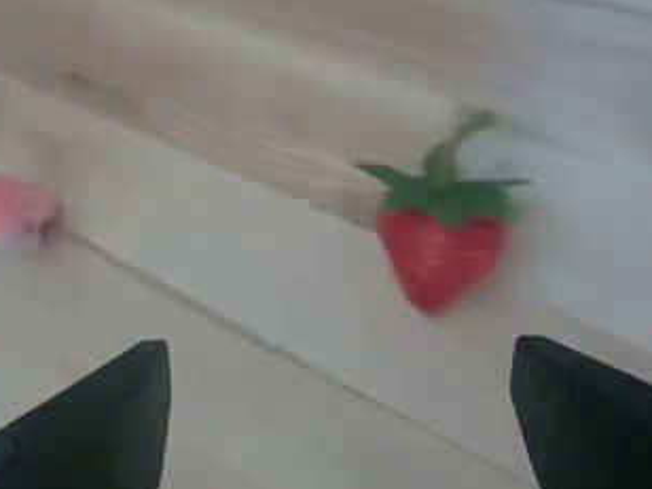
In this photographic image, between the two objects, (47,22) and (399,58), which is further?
(47,22)

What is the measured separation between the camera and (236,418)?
0.708 ft

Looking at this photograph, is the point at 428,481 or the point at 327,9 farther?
the point at 327,9

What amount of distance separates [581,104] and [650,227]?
3.6 cm

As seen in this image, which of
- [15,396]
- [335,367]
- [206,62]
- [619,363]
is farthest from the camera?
[15,396]

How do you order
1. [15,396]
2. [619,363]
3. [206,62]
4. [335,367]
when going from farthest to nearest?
[15,396] > [206,62] > [335,367] > [619,363]

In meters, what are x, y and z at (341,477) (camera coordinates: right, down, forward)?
(0.004, 0.068, 0.201)

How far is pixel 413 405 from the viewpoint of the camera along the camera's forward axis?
0.195 meters

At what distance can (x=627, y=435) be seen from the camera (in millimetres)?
79

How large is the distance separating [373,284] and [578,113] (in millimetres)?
72

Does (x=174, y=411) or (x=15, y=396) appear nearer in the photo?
(x=174, y=411)

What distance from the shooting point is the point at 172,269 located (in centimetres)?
23.0

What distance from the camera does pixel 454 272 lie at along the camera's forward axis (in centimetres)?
17.2

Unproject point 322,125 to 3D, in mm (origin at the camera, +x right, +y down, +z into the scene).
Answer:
(-1, -37, 213)

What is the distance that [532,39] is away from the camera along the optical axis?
19.1 centimetres

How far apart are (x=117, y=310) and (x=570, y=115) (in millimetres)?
158

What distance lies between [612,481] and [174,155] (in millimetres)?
183

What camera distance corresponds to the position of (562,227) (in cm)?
18.4

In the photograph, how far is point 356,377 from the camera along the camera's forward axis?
0.662 ft

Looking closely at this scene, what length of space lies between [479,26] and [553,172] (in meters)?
0.047

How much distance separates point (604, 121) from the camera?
182mm

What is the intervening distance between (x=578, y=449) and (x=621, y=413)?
1.1cm

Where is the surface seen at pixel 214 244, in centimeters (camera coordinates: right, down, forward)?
(-3.7, 0.0, 22.4)
